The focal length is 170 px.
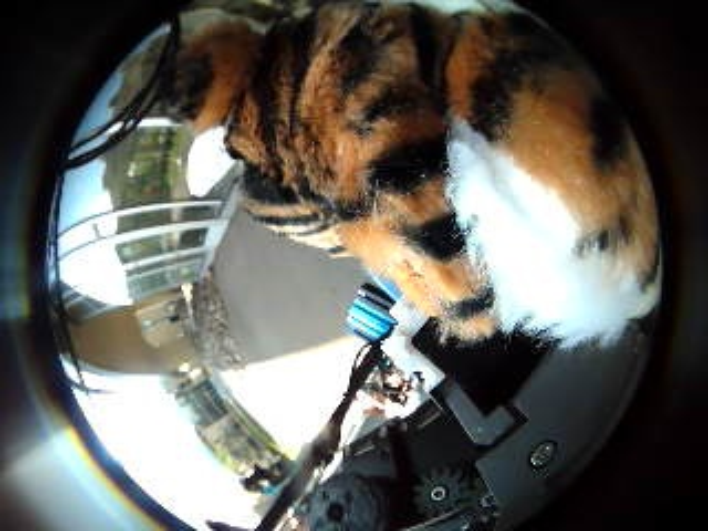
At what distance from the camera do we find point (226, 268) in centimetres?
269.5

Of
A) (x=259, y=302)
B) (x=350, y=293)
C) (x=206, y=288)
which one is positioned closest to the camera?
(x=350, y=293)

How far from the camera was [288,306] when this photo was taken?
6.199 ft

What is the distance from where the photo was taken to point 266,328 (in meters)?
2.315

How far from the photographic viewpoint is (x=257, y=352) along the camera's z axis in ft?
9.084

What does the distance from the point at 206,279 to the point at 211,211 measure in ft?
8.691

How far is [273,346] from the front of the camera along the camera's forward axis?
2346mm

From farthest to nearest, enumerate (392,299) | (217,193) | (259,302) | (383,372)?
1. (259,302)
2. (217,193)
3. (383,372)
4. (392,299)

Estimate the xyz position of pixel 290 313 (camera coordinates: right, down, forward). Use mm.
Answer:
(-738, 620, 1895)

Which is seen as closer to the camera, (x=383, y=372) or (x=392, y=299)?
(x=392, y=299)

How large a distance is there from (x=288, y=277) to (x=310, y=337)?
73.0 cm

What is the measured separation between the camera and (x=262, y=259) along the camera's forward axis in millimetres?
1987

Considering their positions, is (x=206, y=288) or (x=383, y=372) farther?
(x=206, y=288)

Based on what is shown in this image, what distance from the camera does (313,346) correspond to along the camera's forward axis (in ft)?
5.988

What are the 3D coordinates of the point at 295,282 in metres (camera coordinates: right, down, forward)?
(-0.612, 0.223, 1.737)

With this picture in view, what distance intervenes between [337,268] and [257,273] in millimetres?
1347

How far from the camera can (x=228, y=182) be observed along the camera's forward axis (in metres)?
1.653

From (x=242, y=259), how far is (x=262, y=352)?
5.812 feet

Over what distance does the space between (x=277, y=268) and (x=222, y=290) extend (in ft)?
7.876

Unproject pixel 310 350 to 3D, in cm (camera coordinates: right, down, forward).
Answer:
(-50.9, 108.7, 186.7)

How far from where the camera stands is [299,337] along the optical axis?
191.4 centimetres

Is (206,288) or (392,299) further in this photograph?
(206,288)

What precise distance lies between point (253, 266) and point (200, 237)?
130.1cm
